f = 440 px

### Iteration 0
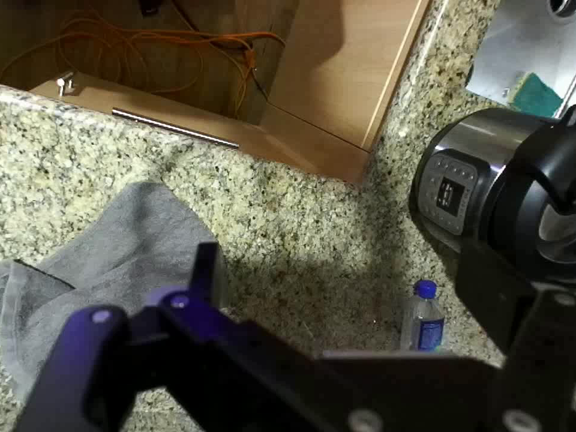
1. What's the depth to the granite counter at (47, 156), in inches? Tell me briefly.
About 21.8 inches.

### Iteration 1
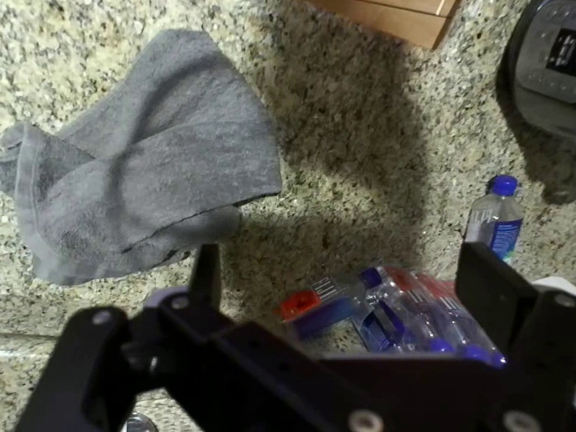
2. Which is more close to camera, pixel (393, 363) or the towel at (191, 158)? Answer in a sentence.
The closer one is pixel (393, 363).
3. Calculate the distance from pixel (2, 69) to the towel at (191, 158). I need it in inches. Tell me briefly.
Roughly 8.8 inches.
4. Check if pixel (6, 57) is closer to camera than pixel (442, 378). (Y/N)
N
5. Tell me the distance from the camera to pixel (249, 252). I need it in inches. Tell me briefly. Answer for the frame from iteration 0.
27.7 inches from the camera.

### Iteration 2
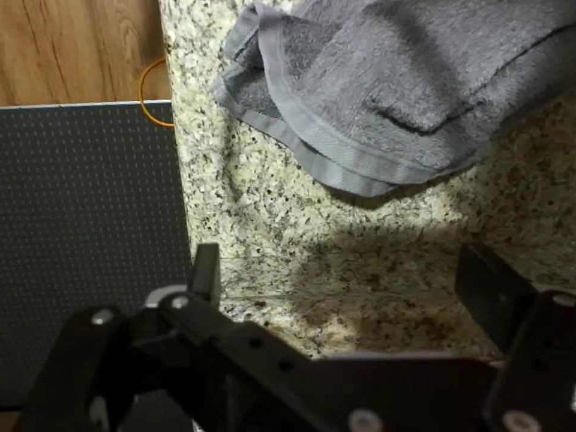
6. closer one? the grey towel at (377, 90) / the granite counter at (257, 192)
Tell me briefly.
Looks like the grey towel.

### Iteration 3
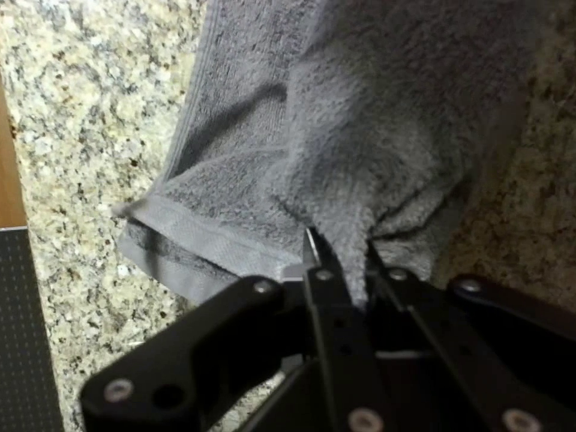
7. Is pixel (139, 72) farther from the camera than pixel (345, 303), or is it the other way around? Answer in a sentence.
Pixel (139, 72) is further.
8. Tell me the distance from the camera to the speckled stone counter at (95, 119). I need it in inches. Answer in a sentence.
The speckled stone counter at (95, 119) sits about 11.9 inches away.

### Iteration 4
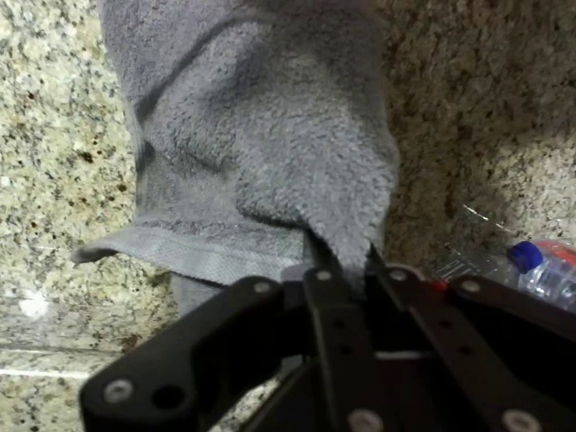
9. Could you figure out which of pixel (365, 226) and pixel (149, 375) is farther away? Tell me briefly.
Pixel (365, 226).
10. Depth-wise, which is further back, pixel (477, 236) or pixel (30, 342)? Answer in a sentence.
It's pixel (477, 236).
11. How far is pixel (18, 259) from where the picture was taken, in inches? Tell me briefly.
Looks like 16.3 inches.
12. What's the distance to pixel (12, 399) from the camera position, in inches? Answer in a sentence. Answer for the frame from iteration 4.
Pixel (12, 399) sits about 13.2 inches away.
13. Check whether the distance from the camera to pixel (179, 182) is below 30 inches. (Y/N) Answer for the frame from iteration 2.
N

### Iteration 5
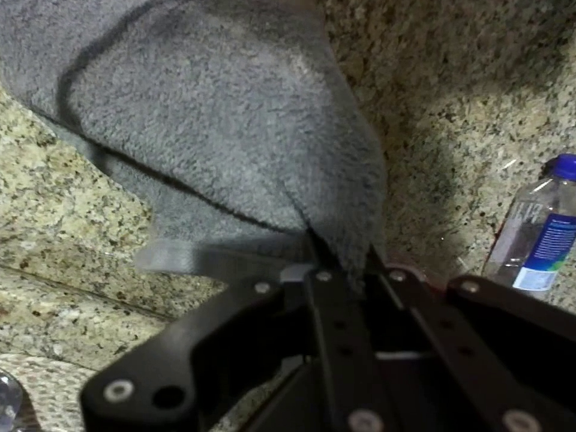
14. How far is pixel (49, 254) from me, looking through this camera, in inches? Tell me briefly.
18.1 inches.
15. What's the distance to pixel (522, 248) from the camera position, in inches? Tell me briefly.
21.5 inches.
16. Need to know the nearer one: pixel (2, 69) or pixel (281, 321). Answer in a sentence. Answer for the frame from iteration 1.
The closer one is pixel (2, 69).
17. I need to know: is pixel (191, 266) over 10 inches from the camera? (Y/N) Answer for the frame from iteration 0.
Y
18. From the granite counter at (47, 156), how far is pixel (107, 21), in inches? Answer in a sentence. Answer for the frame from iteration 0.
It comes to 34.8 inches.
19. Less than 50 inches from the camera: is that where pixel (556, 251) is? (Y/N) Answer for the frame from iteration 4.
Y
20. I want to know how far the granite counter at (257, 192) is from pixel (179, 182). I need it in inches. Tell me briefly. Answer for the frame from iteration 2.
About 37.3 inches.
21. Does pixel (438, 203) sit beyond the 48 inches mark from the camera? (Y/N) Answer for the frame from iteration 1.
N
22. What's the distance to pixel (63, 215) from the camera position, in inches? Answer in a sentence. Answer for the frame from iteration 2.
The camera is 54.2 inches from pixel (63, 215).
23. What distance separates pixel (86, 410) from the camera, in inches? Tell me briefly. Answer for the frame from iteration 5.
About 2.9 inches.
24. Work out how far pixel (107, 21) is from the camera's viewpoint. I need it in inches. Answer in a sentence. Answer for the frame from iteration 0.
It's 49.5 inches away.
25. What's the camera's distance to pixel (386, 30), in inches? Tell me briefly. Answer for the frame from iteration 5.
17.3 inches.
